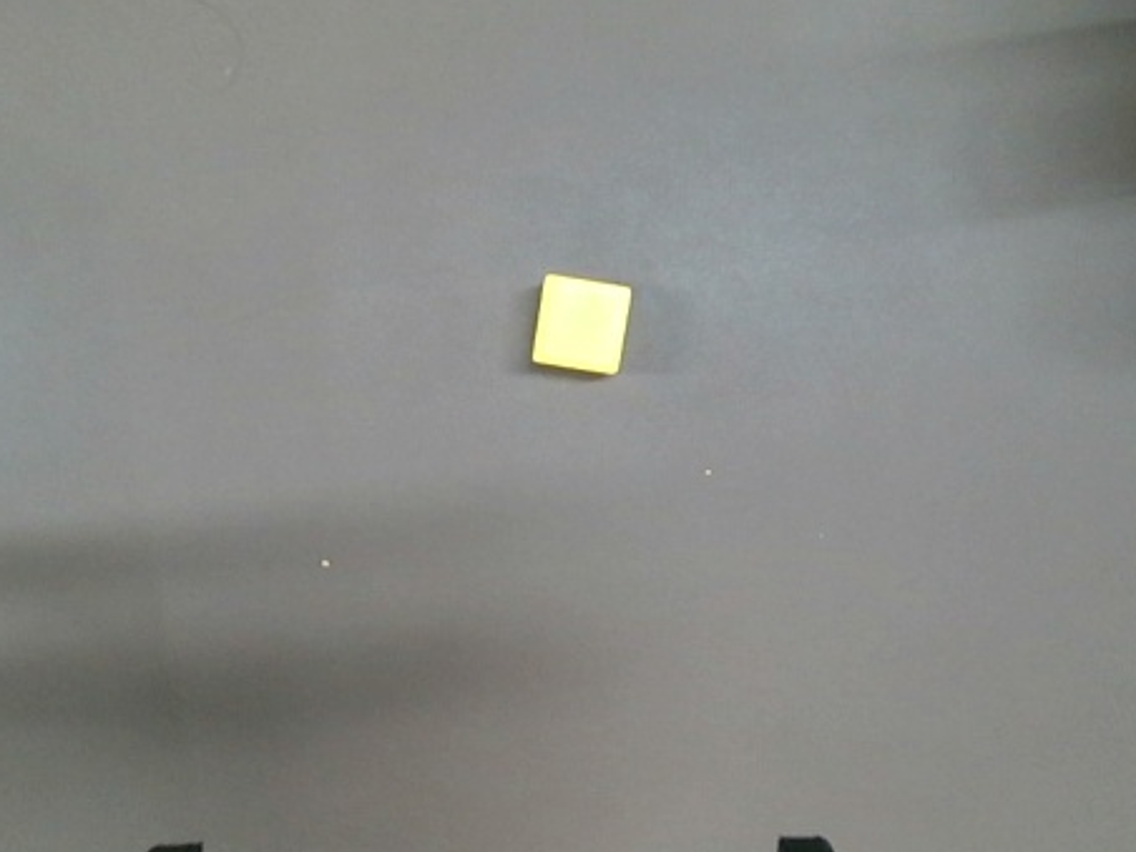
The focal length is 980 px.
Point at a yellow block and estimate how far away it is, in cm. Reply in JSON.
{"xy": [581, 325], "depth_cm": 53.9}
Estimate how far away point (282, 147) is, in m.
0.576
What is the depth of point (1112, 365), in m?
0.591
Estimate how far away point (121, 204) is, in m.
0.581
